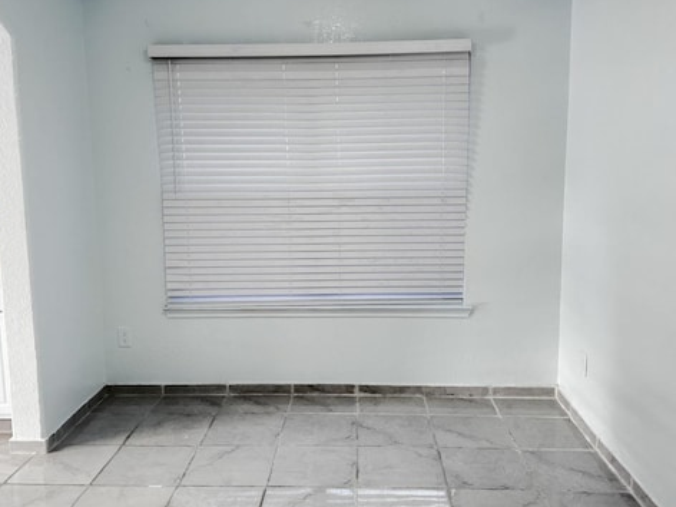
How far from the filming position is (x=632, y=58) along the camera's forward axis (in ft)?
8.27

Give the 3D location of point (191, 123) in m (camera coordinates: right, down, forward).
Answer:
(-0.87, -0.77, 3.36)

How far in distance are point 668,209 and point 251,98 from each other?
2.23 m

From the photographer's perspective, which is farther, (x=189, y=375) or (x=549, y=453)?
(x=189, y=375)

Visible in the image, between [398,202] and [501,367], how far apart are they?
1.21 m

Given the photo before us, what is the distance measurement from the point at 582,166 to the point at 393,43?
4.10 feet

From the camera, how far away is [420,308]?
3489mm

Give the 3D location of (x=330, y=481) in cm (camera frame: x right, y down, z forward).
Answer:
(-4, 105, 263)

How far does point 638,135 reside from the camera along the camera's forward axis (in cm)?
247

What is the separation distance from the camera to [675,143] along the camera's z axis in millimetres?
2173

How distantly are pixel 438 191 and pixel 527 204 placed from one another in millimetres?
536

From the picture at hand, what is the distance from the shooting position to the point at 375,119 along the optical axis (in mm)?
3323

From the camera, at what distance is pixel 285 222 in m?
3.43

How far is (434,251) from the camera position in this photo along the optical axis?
344 centimetres

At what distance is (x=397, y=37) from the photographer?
328cm

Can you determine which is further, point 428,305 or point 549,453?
point 428,305

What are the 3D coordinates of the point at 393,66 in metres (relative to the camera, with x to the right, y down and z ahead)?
(0.32, -1.08, 3.27)

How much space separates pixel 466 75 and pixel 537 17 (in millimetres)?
523

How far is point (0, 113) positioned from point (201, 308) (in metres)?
1.51

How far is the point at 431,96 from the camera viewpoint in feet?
10.8

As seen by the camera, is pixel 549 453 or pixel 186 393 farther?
pixel 186 393
